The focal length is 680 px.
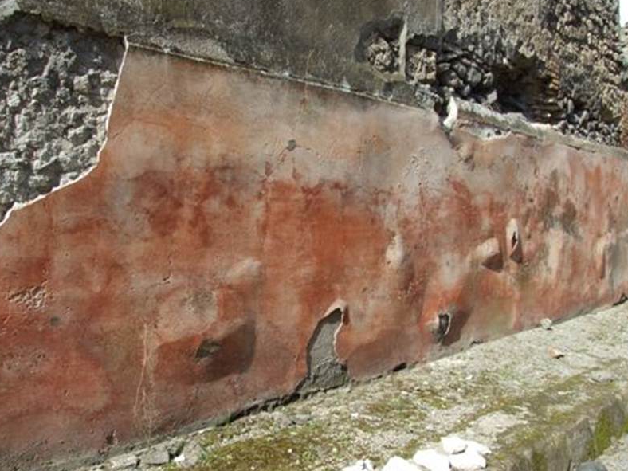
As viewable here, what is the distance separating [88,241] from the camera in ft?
6.27

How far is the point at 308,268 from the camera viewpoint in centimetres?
256

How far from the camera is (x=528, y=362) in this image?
11.2 ft

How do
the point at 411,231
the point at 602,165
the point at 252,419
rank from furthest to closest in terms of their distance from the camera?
the point at 602,165 > the point at 411,231 > the point at 252,419

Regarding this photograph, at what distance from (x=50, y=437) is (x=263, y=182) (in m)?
1.07

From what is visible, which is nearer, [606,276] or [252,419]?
[252,419]

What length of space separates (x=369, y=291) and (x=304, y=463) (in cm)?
94

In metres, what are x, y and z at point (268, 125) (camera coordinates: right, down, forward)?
(-0.16, -0.38, 2.40)

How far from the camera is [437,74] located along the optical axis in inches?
133

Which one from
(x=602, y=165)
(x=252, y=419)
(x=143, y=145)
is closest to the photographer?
(x=143, y=145)

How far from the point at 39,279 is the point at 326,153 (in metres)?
1.21

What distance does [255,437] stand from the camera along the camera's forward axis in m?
2.26

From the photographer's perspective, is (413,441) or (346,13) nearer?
(413,441)

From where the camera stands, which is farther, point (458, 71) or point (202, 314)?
point (458, 71)

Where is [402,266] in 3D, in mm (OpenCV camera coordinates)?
(388, 137, 3019)

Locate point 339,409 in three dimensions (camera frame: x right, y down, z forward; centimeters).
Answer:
(10, 66, 257)

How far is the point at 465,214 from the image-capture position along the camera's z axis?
341 cm

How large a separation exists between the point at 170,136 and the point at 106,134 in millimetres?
207

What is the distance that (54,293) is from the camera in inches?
72.7

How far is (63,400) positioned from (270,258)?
85 cm

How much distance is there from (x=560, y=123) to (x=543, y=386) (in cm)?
205

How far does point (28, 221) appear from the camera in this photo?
5.90 ft

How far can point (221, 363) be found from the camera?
7.52ft
